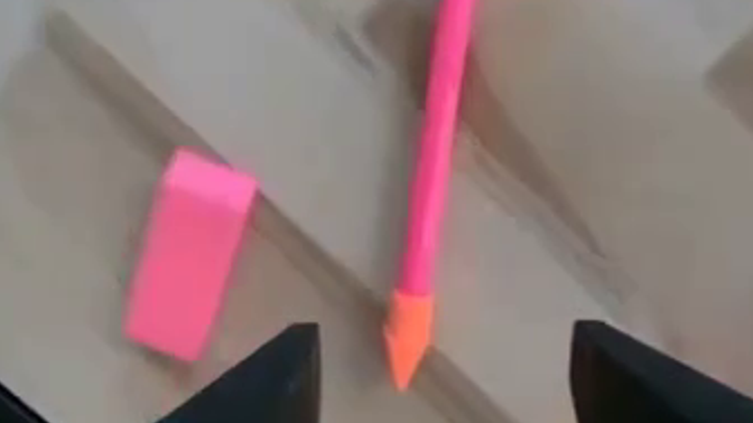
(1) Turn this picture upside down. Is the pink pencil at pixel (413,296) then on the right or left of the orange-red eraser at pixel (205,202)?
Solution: left
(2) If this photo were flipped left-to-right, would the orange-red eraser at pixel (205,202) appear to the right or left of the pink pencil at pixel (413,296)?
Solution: right
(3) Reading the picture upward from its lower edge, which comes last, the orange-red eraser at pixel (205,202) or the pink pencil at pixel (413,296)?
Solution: the orange-red eraser
